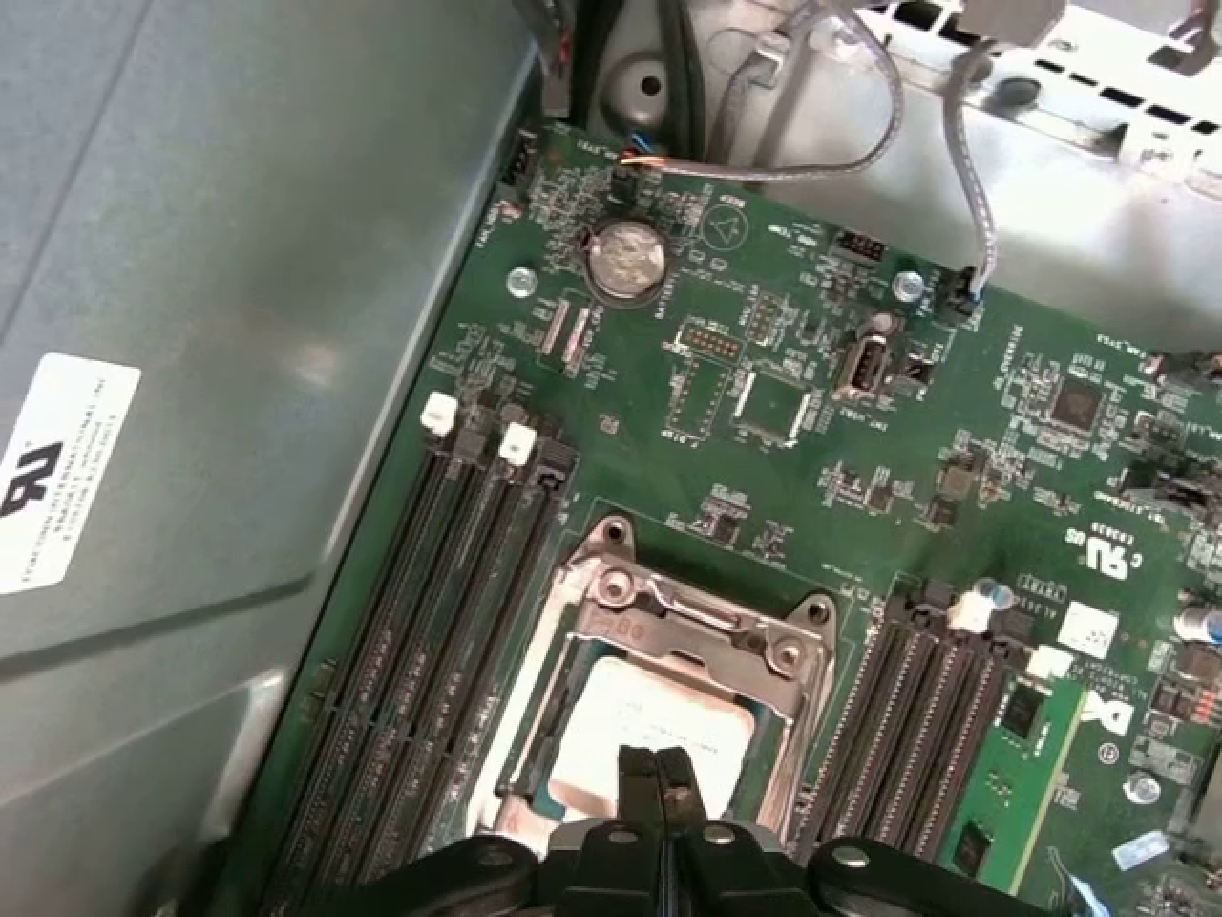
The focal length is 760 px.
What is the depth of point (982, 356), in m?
0.20
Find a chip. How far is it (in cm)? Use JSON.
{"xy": [1075, 409], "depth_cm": 19.3}
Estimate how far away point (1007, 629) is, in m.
0.17
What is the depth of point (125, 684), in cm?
12.1
